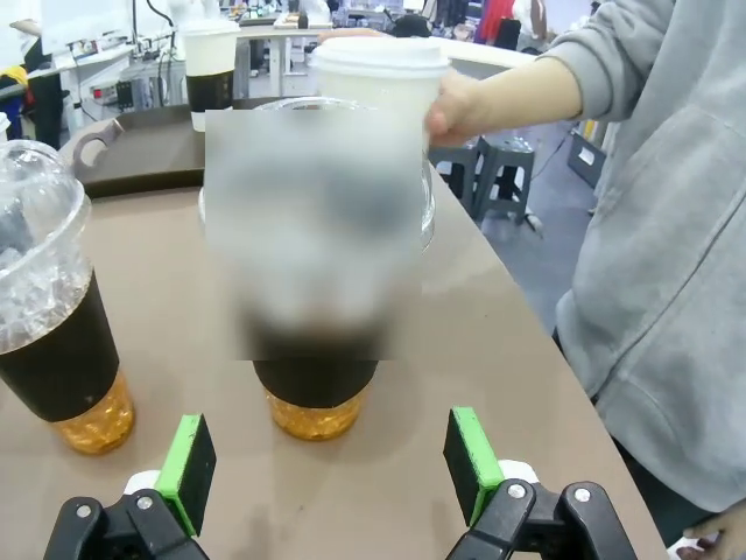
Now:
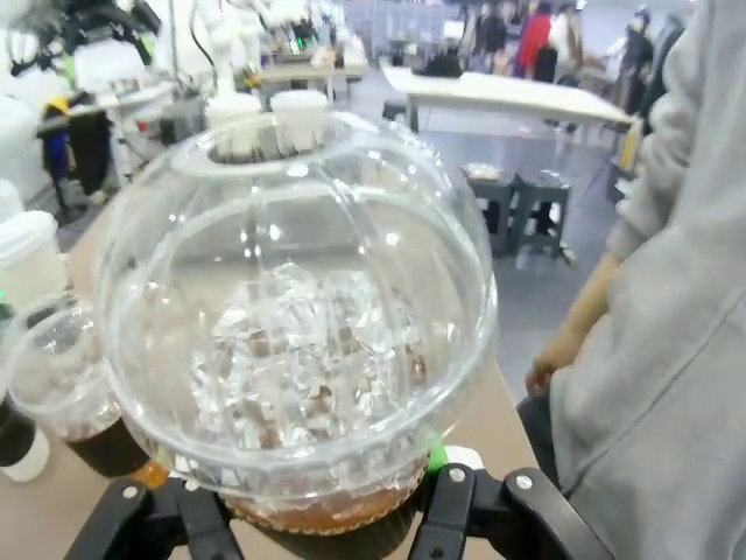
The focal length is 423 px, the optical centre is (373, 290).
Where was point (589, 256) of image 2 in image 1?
[553, 222]
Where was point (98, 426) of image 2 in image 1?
[34, 330]
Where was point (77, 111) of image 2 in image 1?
[33, 75]
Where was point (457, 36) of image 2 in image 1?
[417, 8]
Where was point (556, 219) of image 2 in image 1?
[521, 185]
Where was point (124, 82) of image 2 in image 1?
[81, 43]
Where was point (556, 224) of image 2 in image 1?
[521, 190]
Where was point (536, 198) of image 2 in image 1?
[501, 163]
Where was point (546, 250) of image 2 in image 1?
[510, 215]
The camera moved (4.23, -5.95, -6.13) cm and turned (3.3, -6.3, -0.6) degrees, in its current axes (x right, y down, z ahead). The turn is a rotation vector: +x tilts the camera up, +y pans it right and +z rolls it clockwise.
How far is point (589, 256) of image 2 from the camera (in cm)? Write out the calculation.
Match in image 1: (553, 222)
Lens distortion: too large to triangulate
Estimated depth: about 227.5 cm
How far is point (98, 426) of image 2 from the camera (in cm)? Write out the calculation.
Match in image 1: (34, 330)
Lens distortion: too large to triangulate
Estimated depth: about 20.9 cm
